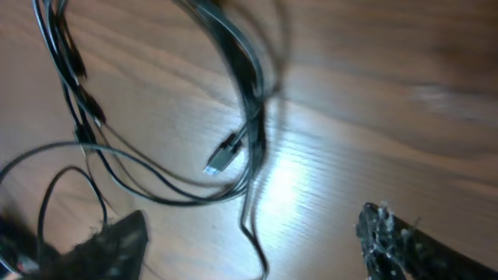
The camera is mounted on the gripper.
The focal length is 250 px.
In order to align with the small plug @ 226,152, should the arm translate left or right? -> left
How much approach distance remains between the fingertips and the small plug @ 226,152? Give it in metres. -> 0.115
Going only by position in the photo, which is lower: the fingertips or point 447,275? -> point 447,275
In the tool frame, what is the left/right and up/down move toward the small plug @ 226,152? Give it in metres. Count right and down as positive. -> (-0.018, 0.027)
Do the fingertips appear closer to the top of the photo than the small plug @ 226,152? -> no
